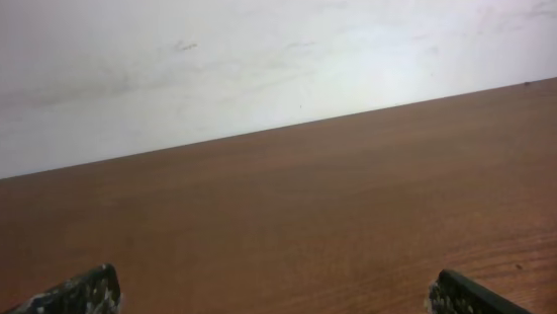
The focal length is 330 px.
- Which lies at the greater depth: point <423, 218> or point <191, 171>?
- Point <191, 171>.
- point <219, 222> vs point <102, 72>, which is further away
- Point <102, 72>.
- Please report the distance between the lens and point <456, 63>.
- Around 0.635 m.
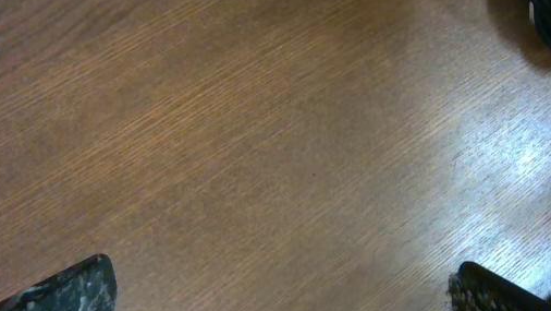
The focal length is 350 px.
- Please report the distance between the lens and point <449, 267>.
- Around 0.231 m.
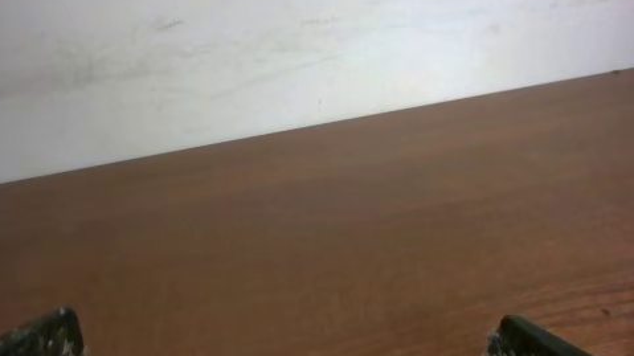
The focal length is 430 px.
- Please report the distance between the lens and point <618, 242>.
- Around 0.361 m.
